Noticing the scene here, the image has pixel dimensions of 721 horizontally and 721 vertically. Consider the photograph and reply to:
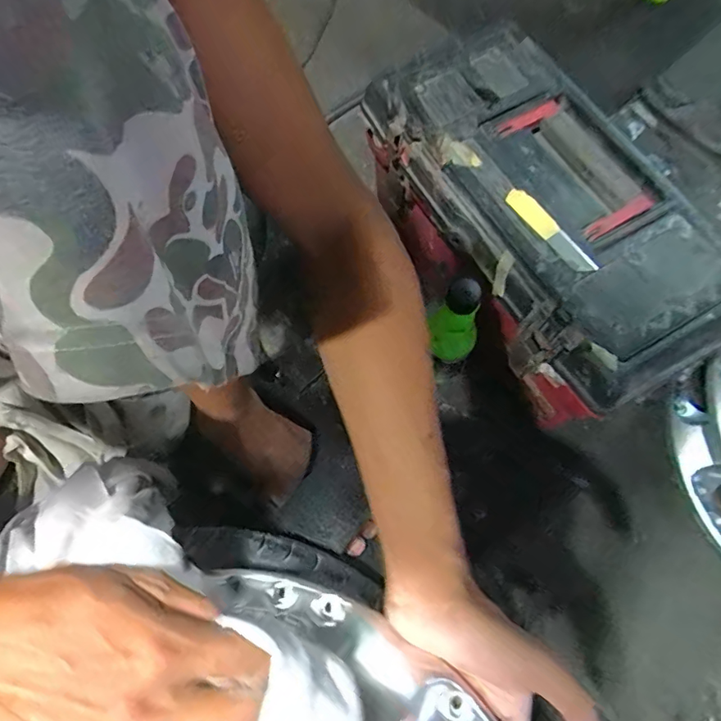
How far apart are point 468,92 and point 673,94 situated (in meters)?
0.464

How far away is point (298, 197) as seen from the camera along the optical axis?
282 mm

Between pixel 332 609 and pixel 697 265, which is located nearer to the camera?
pixel 332 609

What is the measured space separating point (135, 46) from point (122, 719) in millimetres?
253

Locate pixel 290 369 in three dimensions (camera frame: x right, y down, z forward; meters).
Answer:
(-0.090, 0.011, 0.614)

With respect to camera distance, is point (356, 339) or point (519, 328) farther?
point (519, 328)

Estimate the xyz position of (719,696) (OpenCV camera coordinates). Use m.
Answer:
(0.354, 0.331, 0.472)

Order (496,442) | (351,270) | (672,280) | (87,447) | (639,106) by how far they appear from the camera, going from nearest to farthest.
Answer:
(351,270), (672,280), (87,447), (496,442), (639,106)

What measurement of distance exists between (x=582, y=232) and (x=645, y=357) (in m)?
0.127

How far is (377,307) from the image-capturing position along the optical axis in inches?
11.63

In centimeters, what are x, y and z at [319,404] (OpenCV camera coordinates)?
(-5.1, 5.4, 59.6)

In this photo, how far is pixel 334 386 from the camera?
331 mm

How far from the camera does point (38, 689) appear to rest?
20.2 centimetres

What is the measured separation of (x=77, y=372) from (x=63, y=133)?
6.5cm

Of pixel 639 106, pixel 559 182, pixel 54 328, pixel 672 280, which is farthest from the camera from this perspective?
pixel 639 106

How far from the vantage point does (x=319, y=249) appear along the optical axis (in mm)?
297

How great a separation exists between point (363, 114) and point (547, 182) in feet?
0.726

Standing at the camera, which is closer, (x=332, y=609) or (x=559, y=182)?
(x=332, y=609)

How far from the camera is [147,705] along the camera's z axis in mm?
205

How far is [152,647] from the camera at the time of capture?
0.212 m

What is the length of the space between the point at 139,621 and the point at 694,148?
901mm

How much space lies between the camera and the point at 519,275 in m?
0.438

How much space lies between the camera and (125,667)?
0.680 feet
